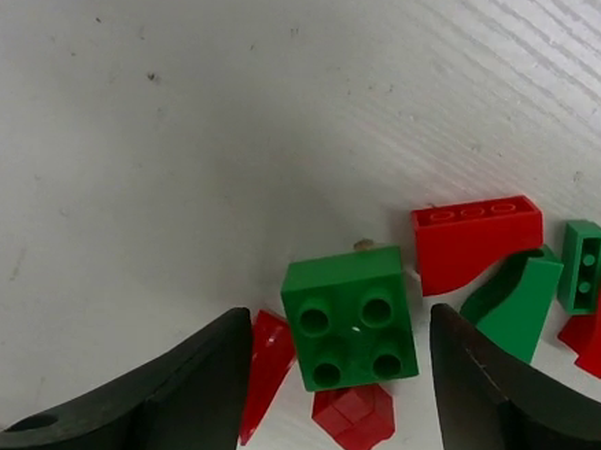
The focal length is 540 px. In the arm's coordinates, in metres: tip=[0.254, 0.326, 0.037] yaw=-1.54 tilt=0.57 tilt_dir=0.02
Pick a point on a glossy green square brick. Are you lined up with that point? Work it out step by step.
Glossy green square brick: pixel (346, 314)
Where the gripper would land: (340, 316)
Error right in the image ≈ 0.002 m
Error up in the image ≈ 0.006 m
Image right, in the arm's axes = (cos(yaw), sin(yaw)) = (cos(-1.54), sin(-1.54)) = (0.031, -1.000)
Image up, in the arm's axes = (-sin(yaw), cos(yaw)) = (1.000, 0.031)
Move = error right × image right + error up × image up = 0.002 × (0.031, -1.000) + 0.006 × (1.000, 0.031) = (0.006, -0.002) m
Goal = tip + move = (0.254, 0.326) + (0.006, -0.002) = (0.260, 0.324) m
Length of the move = √(0.006² + (-0.002)²) = 0.006 m
Lined up (within 0.02 m)? 0.006 < 0.02, so yes
